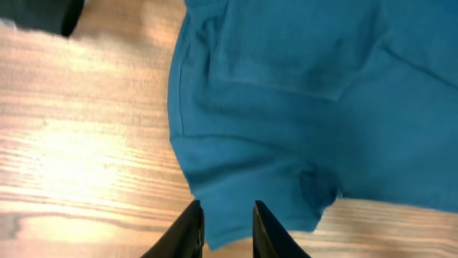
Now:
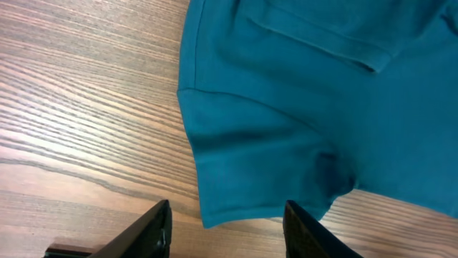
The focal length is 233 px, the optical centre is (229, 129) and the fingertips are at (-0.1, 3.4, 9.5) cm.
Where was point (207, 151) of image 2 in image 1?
[204, 184]
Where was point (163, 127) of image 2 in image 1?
[162, 169]
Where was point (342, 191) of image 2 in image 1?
[326, 202]
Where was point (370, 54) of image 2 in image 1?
[326, 87]
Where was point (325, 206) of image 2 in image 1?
[315, 217]
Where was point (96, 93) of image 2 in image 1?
[104, 149]
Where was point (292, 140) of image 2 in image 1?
[274, 164]
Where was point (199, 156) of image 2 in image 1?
[197, 189]
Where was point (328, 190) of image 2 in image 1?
[316, 203]
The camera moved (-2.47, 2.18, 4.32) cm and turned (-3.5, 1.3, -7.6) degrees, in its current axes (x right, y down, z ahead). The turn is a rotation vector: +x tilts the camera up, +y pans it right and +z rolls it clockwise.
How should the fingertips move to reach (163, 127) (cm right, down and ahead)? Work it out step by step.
Match in image 1: (162, 169)
Lens distortion: small
Corrected for the turn = (162, 169) rotated by (3.5, -1.3, 7.6) degrees = (153, 145)
Shift in y = 145 - 127 = 18 px
Pixels from centre = 145 - 129 = 16 px
Depth = (focal length × move down - pixels from centre × move ahead) / shift = (233 × 2.18 - 16 × 4.32) / 18 = (507.94 - 69.12) / 18 = 438.82 / 18 = 24.4 cm
Right of the camera = (x - centre x) × depth / focal length = (163 - 229) × 24.4 / 233 = -6.9 cm
Down from the camera = (y - centre y) × depth / focal length = (127 - 129) × 24.4 / 233 = -0.2 cm
Offset = (right, down, depth) - fingertips = (-6.9, -0.2, 24.4) - (-0.1, 3.4, 9.5) = (-6.8, -3.6, 14.9) cm
Between the fingers? no
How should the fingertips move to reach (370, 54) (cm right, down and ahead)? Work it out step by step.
Match in image 1: (326, 87)
Lens distortion: small
Corrected for the turn = (326, 87) rotated by (3.5, -1.3, 7.6) degrees = (327, 86)
Shift in x = 327 - 370 = -43 px
Pixels from centre = 327 - 229 = 98 px
Depth = (focal length × move right - pixels from centre × move ahead) / shift = (233 × (-2.47) - 98 × 4.32) / (-43) = (-575.51 - 423.36) / (-43) = -998.87 / (-43) = 23.2 cm
Right of the camera ≈ 14.2 cm
Down from the camera ≈ -7.6 cm
Offset = (right, down, depth) - fingertips = (14.2, -7.6, 23.2) - (-0.1, 3.4, 9.5) = (14.3, -11.0, 13.7) cm
Between the fingers? no
